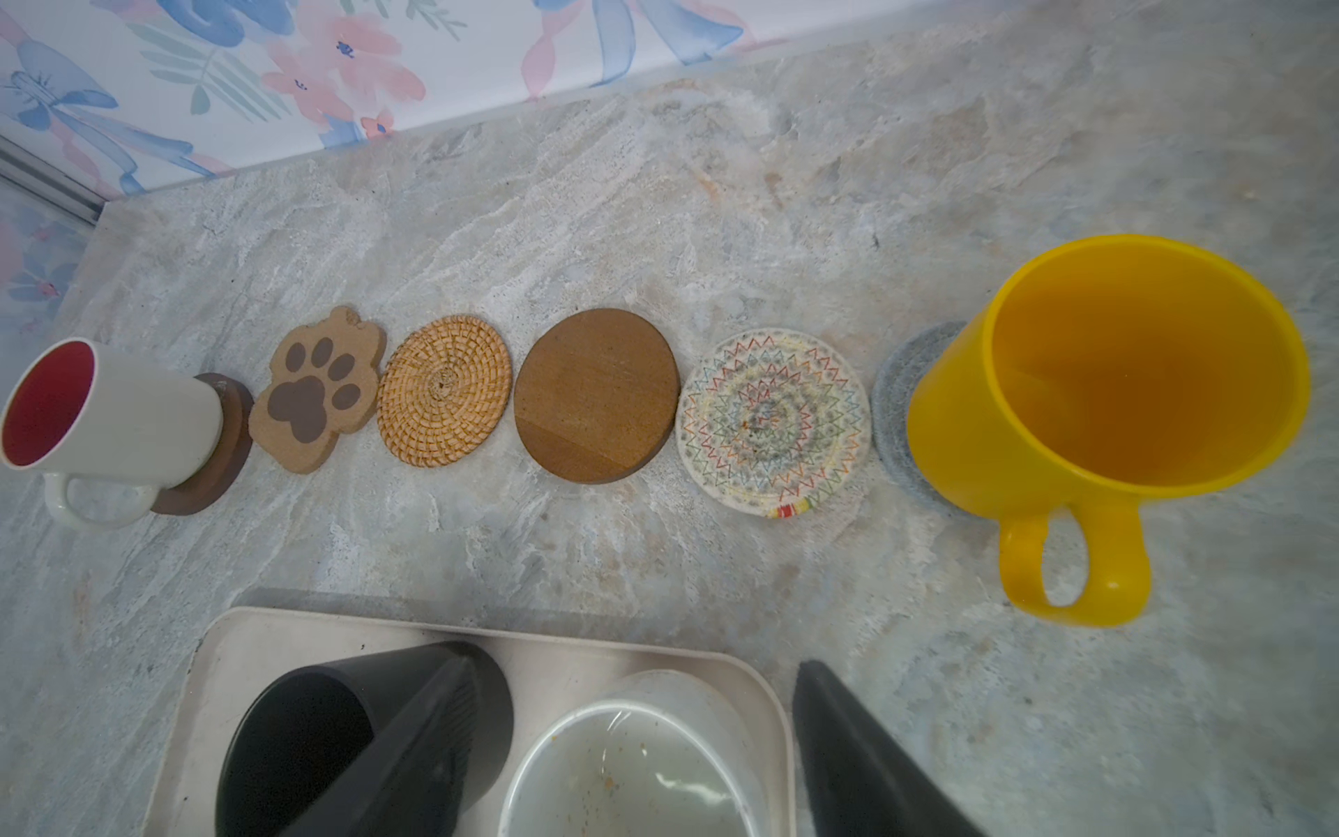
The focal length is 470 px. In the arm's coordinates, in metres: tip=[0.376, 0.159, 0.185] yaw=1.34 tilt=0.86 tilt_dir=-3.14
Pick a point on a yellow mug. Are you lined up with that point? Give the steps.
Yellow mug: pixel (1100, 377)
Spot straight below the gripper: (711, 638)
Error right in the image ≈ 0.179 m
Error up in the image ≈ 0.102 m
Image right, in the arm's axes = (cos(yaw), sin(yaw)) = (cos(1.34), sin(1.34)) = (0.229, 0.973)
Image up, in the arm's axes = (-sin(yaw), cos(yaw)) = (-0.973, 0.229)
Move = error right × image right + error up × image up = 0.179 × (0.229, 0.973) + 0.102 × (-0.973, 0.229) = (-0.058, 0.198) m
Goal = tip + move = (0.376, 0.159) + (-0.058, 0.198) = (0.318, 0.357) m
Length of the move = √((-0.058)² + 0.198²) = 0.206 m
Lined up (within 0.02 m)? 0.206 ≥ 0.02, so no
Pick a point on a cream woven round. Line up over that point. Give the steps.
Cream woven round: pixel (771, 420)
Spot straight below the gripper: (711, 638)
Error right in the image ≈ 0.042 m
Error up in the image ≈ 0.106 m
Image right, in the arm's axes = (cos(yaw), sin(yaw)) = (cos(1.34), sin(1.34)) = (0.229, 0.973)
Image up, in the arm's axes = (-sin(yaw), cos(yaw)) = (-0.973, 0.229)
Move = error right × image right + error up × image up = 0.042 × (0.229, 0.973) + 0.106 × (-0.973, 0.229) = (-0.094, 0.065) m
Goal = tip + move = (0.376, 0.159) + (-0.094, 0.065) = (0.282, 0.224) m
Length of the move = √((-0.094)² + 0.065²) = 0.114 m
Lined up before the move (within 0.02 m)? 0.114 ≥ 0.02, so no
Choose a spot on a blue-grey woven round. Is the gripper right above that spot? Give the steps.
Blue-grey woven round: pixel (895, 405)
Spot straight below the gripper: (711, 638)
Error right in the image ≈ 0.107 m
Error up in the image ≈ 0.109 m
Image right, in the arm's axes = (cos(yaw), sin(yaw)) = (cos(1.34), sin(1.34)) = (0.229, 0.973)
Image up, in the arm's axes = (-sin(yaw), cos(yaw)) = (-0.973, 0.229)
Move = error right × image right + error up × image up = 0.107 × (0.229, 0.973) + 0.109 × (-0.973, 0.229) = (-0.082, 0.129) m
Goal = tip + move = (0.376, 0.159) + (-0.082, 0.129) = (0.294, 0.288) m
Length of the move = √((-0.082)² + 0.129²) = 0.153 m
Lined up (within 0.02 m)? 0.153 ≥ 0.02, so no
